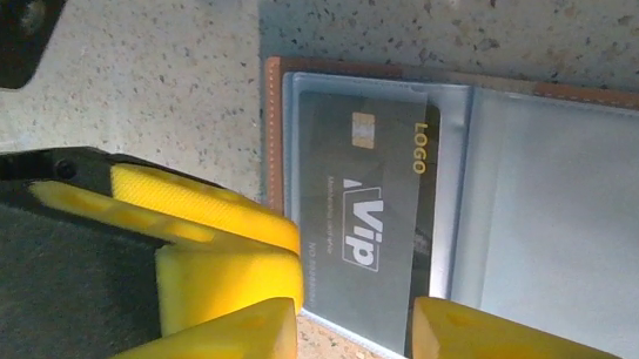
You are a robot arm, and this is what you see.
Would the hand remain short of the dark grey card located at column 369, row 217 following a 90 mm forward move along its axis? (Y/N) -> N
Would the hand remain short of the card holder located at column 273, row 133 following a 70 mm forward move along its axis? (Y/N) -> Y
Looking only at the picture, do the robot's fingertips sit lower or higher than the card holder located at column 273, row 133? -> The robot's fingertips are lower in the picture.
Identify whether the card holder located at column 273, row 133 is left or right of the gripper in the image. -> Going by the photo, left.
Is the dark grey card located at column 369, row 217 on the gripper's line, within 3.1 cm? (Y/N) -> Y
